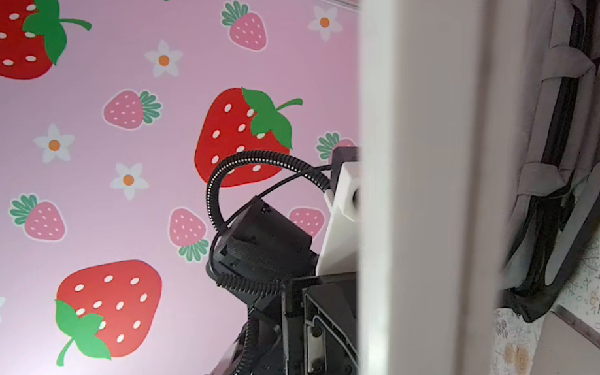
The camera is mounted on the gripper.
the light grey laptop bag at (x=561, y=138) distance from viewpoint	47.2 cm.
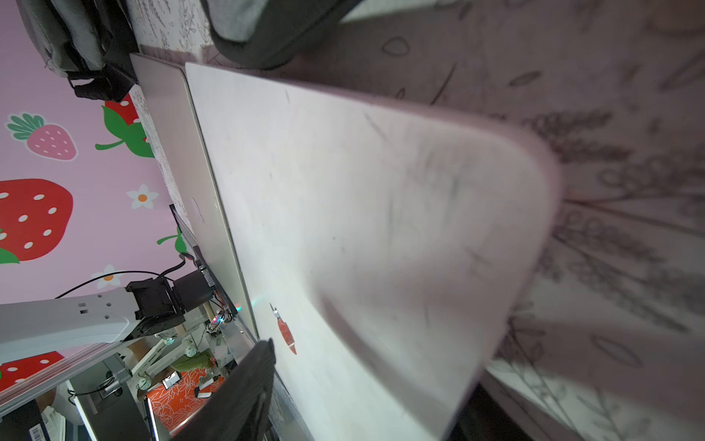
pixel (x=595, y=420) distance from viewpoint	6.3 cm.
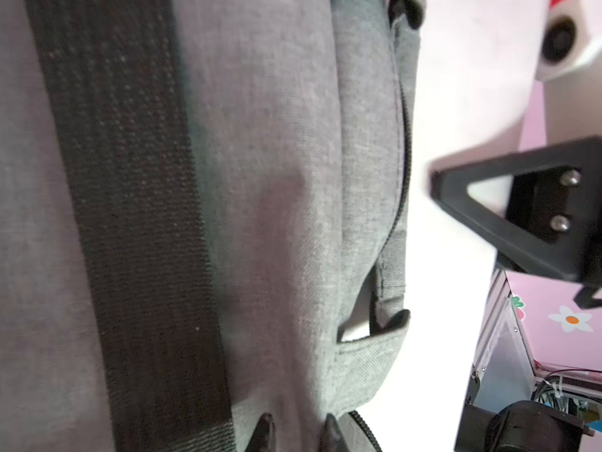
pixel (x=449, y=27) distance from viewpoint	13.4 cm.
